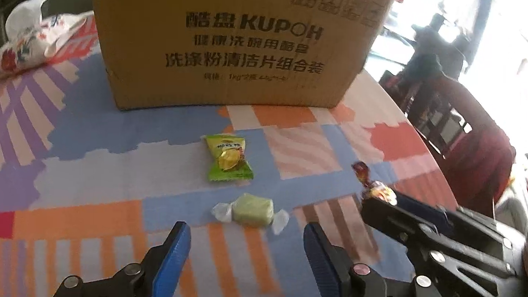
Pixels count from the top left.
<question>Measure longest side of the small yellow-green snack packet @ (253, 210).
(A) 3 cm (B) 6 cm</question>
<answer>A</answer>
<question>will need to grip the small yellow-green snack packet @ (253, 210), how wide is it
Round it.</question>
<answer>2 cm.</answer>
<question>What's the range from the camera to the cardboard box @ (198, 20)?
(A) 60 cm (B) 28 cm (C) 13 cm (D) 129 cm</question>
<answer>C</answer>
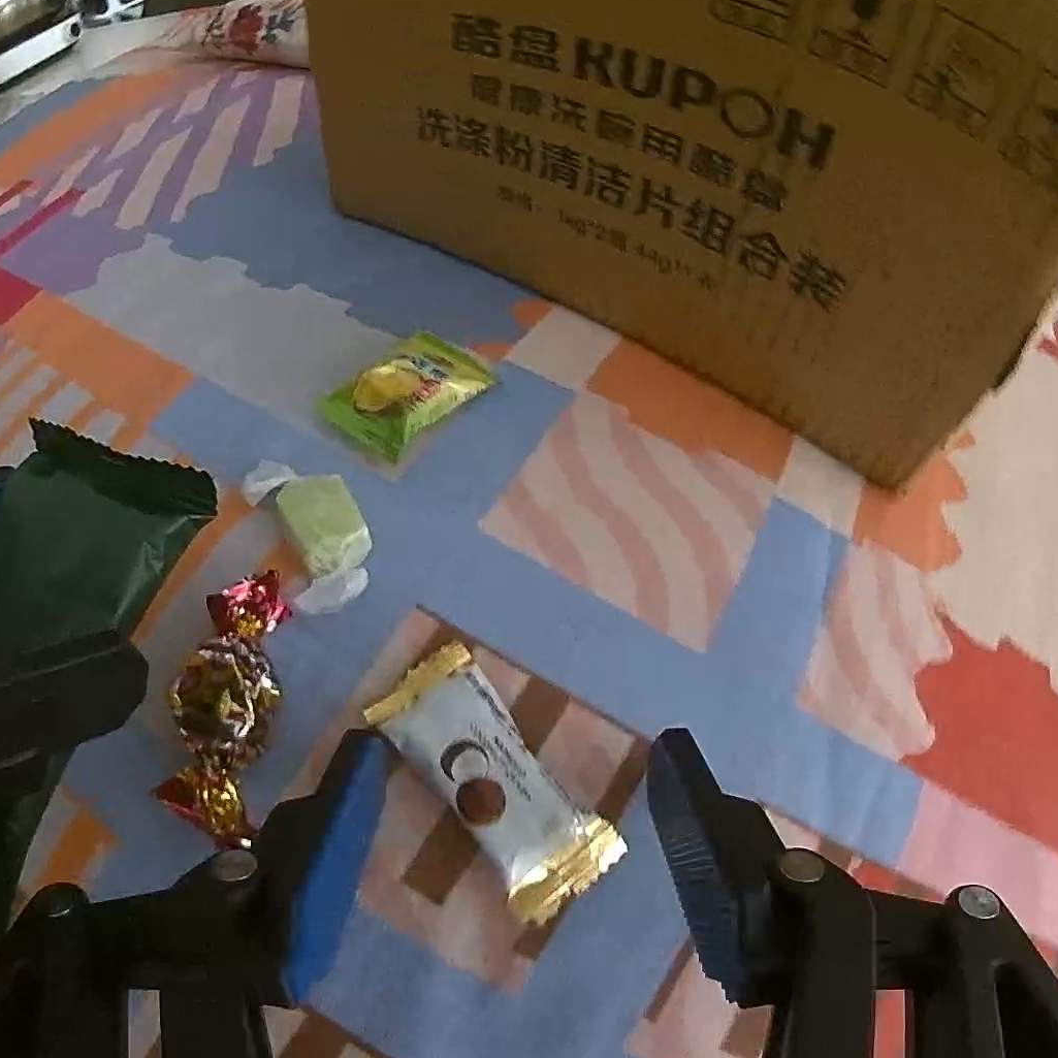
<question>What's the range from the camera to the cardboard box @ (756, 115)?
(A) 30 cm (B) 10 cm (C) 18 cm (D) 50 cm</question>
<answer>B</answer>
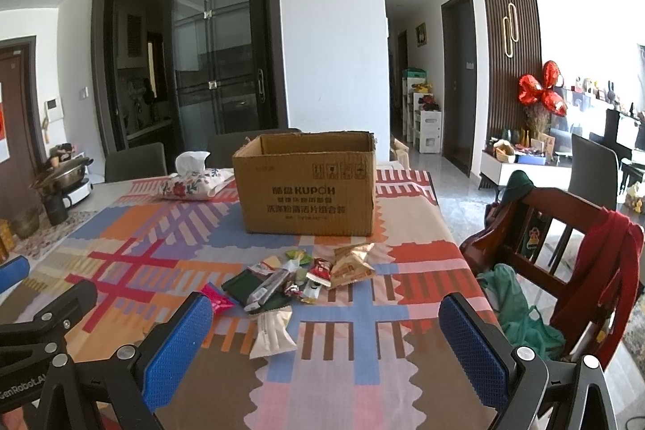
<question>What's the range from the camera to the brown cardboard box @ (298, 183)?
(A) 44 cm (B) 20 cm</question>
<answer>A</answer>
